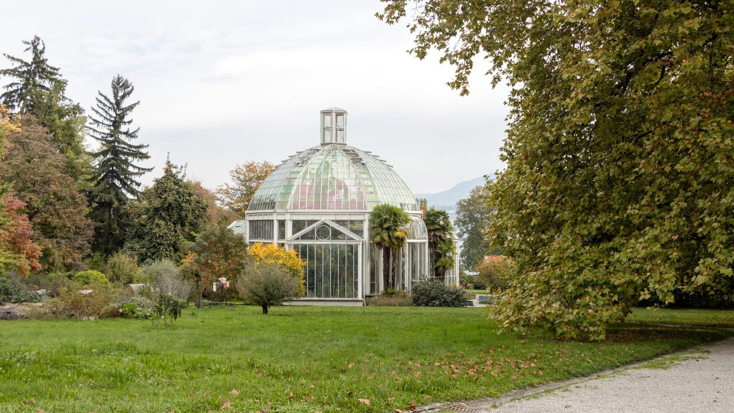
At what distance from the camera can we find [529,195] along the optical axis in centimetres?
1182

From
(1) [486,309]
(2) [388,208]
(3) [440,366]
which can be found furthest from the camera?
(2) [388,208]

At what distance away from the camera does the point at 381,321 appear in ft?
56.8

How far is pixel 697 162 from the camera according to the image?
360 inches

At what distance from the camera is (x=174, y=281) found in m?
22.8

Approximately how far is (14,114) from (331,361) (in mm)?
28507

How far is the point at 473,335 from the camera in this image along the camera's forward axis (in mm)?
13492

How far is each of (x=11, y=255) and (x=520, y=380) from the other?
19.0m

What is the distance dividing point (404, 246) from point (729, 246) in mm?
22532

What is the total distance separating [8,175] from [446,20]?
75.2ft

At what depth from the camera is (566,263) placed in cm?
1055

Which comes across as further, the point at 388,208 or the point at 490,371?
the point at 388,208

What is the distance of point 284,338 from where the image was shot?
12492mm

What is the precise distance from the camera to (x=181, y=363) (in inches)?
350

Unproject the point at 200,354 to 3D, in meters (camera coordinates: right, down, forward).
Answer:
(-2.77, 2.45, 10.02)

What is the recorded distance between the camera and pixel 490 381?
8266mm

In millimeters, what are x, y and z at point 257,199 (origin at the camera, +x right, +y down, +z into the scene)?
(-6274, -379, 34406)

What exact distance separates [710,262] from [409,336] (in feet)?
21.4

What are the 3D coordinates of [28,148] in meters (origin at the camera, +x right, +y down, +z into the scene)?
(-16.34, -2.80, 29.11)

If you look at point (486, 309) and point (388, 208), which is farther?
point (388, 208)

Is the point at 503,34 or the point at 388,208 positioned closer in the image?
the point at 503,34

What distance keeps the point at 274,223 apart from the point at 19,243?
1224 cm

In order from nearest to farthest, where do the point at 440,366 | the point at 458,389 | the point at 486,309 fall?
the point at 458,389
the point at 440,366
the point at 486,309
